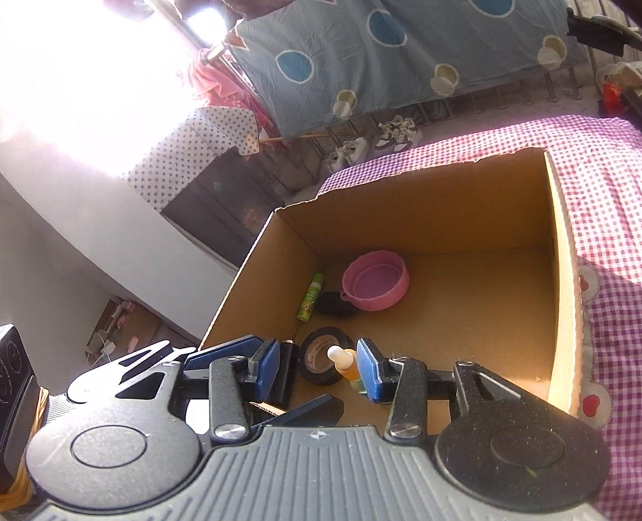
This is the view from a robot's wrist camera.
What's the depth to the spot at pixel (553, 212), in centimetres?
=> 15.9 cm
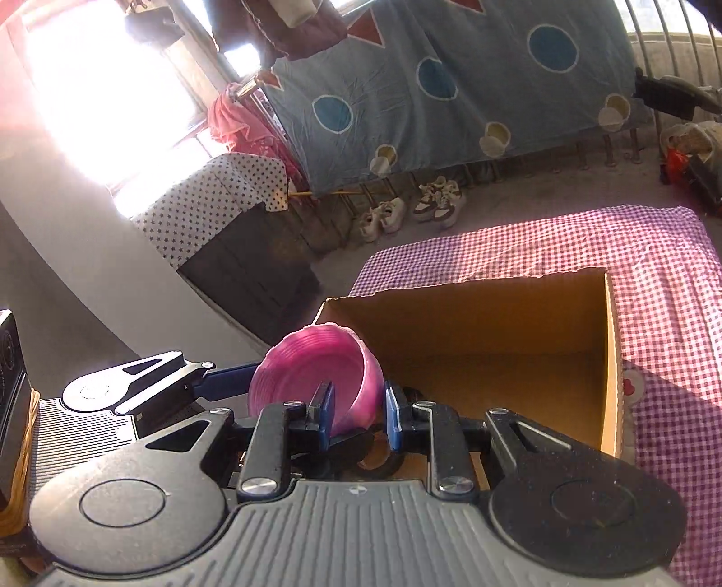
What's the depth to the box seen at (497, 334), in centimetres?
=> 30.4 cm
